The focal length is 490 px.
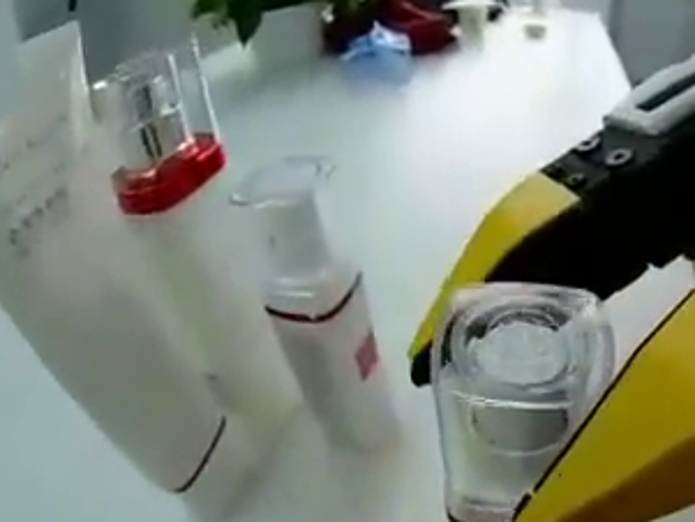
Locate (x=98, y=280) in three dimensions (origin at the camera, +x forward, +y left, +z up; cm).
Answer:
(13.2, 7.5, -0.2)

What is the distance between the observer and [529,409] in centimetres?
6.3

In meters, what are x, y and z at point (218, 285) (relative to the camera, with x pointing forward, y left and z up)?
(0.173, 0.047, -0.007)

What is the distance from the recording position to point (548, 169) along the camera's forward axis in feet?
0.32

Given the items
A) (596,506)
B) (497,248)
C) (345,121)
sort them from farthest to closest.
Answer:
1. (345,121)
2. (497,248)
3. (596,506)

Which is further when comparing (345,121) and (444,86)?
(444,86)

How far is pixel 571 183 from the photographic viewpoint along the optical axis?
89 millimetres

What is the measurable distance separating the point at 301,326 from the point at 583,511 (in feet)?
0.36

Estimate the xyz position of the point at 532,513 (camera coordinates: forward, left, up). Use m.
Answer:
(0.055, -0.023, -0.033)

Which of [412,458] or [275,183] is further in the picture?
[412,458]

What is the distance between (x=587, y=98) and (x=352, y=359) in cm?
53.4

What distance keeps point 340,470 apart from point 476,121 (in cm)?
41.5

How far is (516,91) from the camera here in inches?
23.00

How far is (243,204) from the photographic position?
5.44 inches

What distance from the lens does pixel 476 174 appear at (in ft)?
1.29

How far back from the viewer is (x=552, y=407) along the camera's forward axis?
0.06m

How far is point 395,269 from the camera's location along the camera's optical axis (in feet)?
0.99

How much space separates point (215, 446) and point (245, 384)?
2.9 cm

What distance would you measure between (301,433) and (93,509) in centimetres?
12.1

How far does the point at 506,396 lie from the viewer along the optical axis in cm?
6.4

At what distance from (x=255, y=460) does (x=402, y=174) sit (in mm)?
276

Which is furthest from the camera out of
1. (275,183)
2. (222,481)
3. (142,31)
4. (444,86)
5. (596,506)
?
(142,31)

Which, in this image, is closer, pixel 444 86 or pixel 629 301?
pixel 629 301
